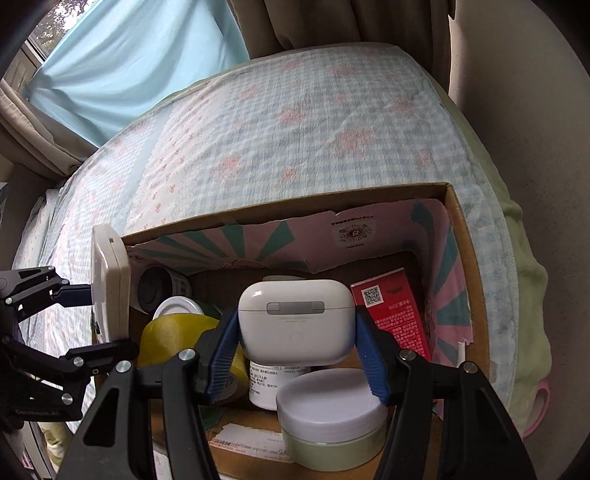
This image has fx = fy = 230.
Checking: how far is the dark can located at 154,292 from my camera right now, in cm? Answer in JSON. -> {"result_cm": 19.8}
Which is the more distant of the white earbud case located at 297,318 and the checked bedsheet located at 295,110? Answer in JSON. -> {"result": "checked bedsheet"}
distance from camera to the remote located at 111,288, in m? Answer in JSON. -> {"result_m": 0.090}
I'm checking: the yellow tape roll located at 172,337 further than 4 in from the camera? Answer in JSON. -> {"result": true}
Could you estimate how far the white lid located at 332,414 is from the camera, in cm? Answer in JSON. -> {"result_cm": 8.8}
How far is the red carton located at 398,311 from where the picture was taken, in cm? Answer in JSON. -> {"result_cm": 13.8}
